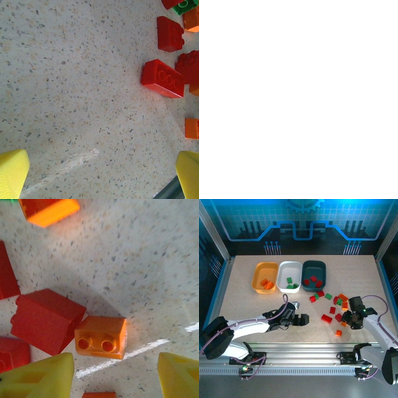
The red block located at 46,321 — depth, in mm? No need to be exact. I'd estimate 111 millimetres.
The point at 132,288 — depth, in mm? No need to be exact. I'd estimate 123 millimetres.
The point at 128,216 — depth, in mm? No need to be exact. I'd estimate 113 millimetres.
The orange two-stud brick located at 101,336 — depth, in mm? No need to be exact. I'd estimate 105 millimetres.
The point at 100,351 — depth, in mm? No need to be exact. I'd estimate 106 millimetres.
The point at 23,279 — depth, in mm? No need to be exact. I'd estimate 145 millimetres.
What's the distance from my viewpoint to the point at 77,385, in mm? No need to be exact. 155 millimetres.
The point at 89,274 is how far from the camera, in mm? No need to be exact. That's 129 millimetres.
